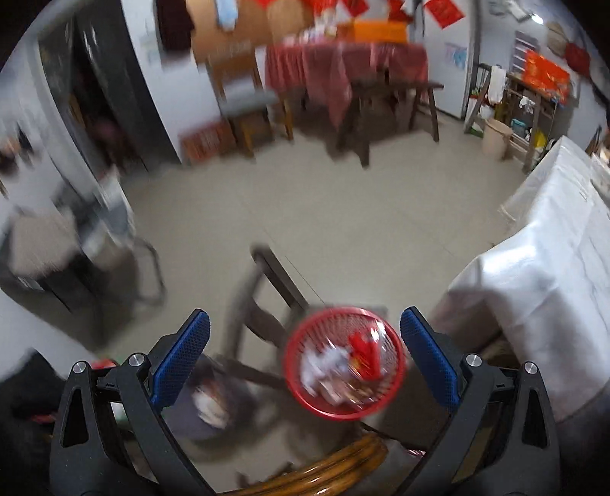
What's the camera depth reading for the red wrapper seen at 364,353?
A: 0.376 meters
B: 0.575 meters
C: 1.342 meters
D: 0.878 meters
A
If I'm looking through this camera, how far away is the red basket seen at 345,364?
A: 0.651 meters
B: 0.395 meters
B
Can you measure the red wrapper seen at 364,353 to the red basket seen at 345,364?
A: 0.048 meters
B: 0.015 meters
C: 0.027 meters
D: 0.008 meters
A
